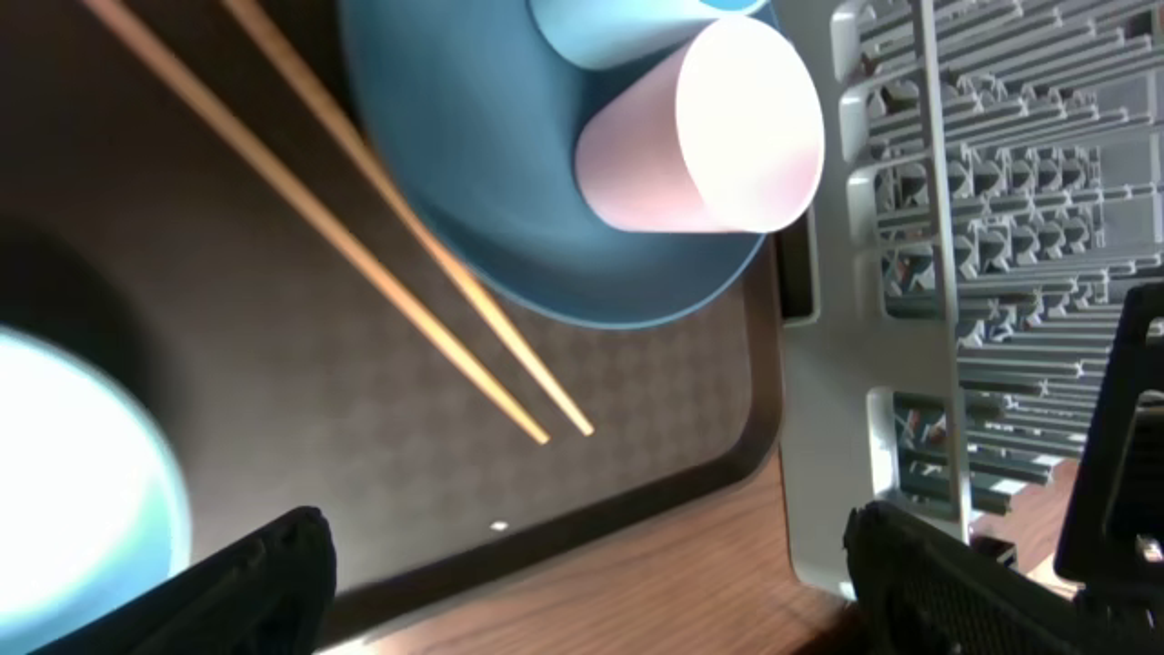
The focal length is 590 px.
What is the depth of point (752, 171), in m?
0.219
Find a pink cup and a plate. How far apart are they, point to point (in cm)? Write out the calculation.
Pink cup: at (701, 148), depth: about 19.9 cm
Plate: at (479, 106), depth: about 24.3 cm
Offset across the image: about 8.8 cm
Depth offset = 24.3 - 19.9 = 4.4 cm
Straight-line distance = sqrt(offset across the image^2 + depth offset^2) = sqrt(8.8^2 + 4.4^2) = 9.8 cm
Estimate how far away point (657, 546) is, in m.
0.302
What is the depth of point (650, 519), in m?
0.276
